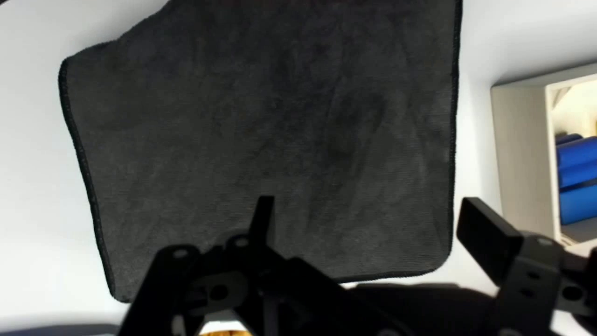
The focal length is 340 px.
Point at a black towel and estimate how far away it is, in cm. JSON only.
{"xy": [280, 140], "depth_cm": 29.0}
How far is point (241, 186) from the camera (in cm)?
29.6
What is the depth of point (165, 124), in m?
0.28
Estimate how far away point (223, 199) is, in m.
0.30
